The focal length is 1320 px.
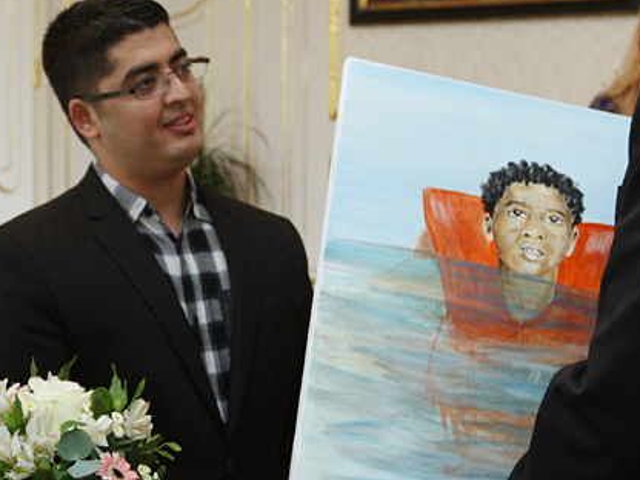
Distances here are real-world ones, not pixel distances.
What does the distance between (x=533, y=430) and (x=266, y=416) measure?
60cm

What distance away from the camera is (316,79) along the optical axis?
257 inches

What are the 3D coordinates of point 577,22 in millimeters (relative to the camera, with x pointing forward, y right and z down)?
(5730, 1088, -930)

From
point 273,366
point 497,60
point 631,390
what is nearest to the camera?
point 631,390

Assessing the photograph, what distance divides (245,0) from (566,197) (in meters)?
4.95

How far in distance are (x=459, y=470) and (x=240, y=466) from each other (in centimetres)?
46

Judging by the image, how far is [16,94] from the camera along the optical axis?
305 inches

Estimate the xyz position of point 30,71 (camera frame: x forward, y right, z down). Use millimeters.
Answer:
(7668, -1719, -998)

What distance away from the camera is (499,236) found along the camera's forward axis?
1.94 m

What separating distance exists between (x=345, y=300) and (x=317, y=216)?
15.3ft

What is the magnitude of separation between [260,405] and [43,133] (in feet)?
18.7

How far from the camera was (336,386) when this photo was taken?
6.15 ft

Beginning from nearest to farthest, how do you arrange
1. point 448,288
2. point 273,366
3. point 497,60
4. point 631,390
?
point 631,390 → point 448,288 → point 273,366 → point 497,60

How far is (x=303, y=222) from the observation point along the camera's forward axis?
6579mm

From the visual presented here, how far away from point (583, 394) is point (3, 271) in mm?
1023

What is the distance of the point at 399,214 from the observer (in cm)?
192

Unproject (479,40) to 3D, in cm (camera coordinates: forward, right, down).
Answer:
(602, 71, -90)

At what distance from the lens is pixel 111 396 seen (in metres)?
1.73

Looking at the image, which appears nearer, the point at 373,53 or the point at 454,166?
the point at 454,166

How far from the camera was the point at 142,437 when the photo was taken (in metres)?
1.73

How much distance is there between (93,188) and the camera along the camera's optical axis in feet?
7.46

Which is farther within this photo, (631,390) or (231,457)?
(231,457)

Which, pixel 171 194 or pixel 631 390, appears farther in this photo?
pixel 171 194
